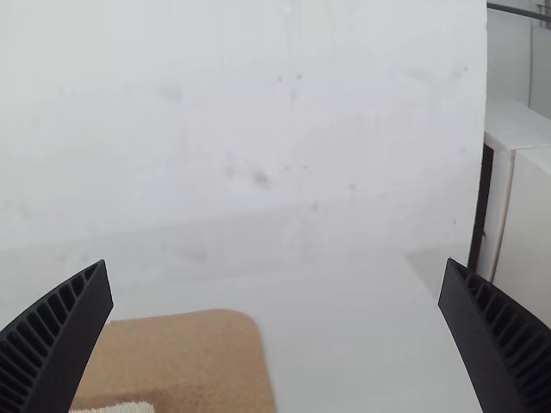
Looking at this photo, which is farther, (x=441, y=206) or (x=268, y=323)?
(x=441, y=206)

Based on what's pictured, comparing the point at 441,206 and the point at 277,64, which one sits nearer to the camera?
the point at 277,64

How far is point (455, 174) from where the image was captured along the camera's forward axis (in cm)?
81.1

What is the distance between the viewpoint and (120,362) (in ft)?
1.29

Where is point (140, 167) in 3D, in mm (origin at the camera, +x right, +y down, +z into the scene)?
(-220, -78, 712)

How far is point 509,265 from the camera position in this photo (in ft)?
2.82

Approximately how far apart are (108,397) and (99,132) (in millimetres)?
448

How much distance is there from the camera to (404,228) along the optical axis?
2.763 feet

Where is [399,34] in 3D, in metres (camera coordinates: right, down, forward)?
(0.184, -0.287, 0.677)

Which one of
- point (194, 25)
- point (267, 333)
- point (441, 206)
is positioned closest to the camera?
point (267, 333)

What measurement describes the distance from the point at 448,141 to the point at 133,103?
0.53 meters

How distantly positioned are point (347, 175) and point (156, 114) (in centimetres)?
32.3

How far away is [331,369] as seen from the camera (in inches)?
14.94

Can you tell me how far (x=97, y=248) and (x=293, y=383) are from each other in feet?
1.70

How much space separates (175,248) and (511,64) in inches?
47.68

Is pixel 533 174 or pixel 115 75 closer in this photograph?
pixel 115 75

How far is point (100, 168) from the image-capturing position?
2.299 ft

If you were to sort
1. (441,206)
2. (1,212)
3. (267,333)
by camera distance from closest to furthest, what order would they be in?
(267,333), (1,212), (441,206)

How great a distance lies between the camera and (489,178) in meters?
0.87

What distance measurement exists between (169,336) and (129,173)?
366 mm

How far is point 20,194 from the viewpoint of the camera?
2.276 ft

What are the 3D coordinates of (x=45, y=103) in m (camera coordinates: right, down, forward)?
(-0.369, -0.177, 0.634)

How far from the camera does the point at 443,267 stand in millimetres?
906
